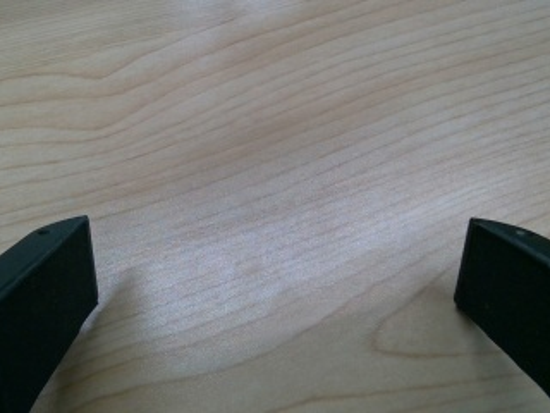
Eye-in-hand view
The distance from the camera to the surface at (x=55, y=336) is 0.07 meters.
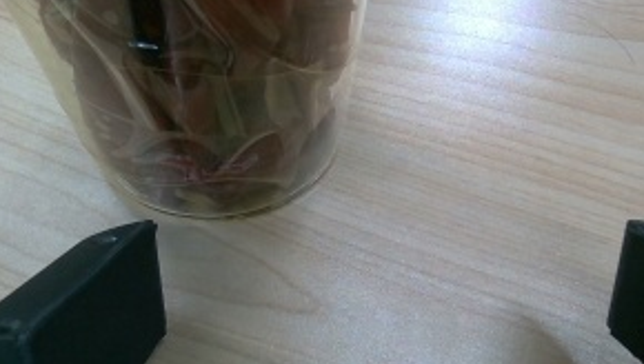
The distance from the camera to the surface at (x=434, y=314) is 0.10 meters.
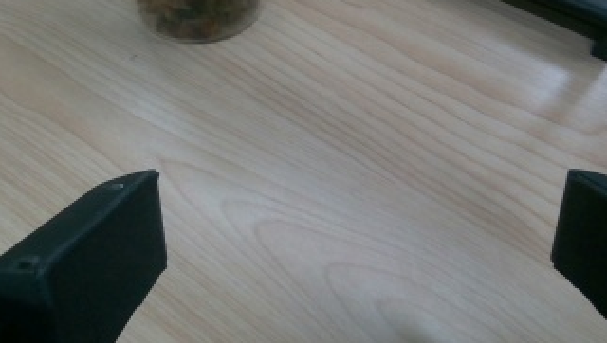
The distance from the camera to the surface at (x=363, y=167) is 0.17 meters.
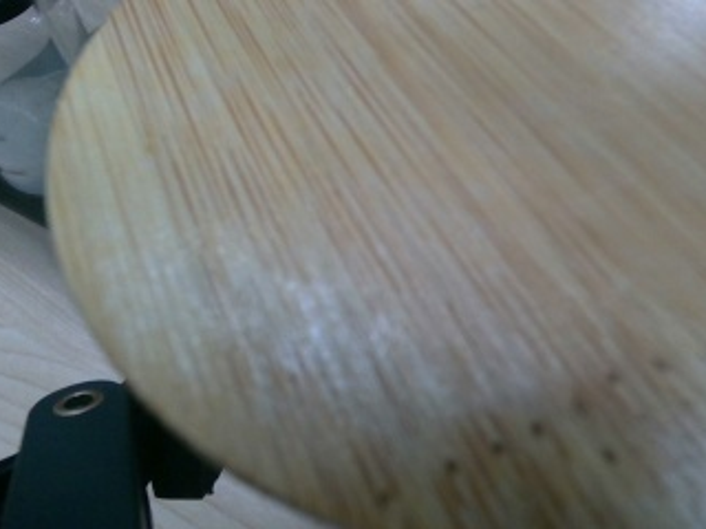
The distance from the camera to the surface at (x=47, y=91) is 0.21 meters.
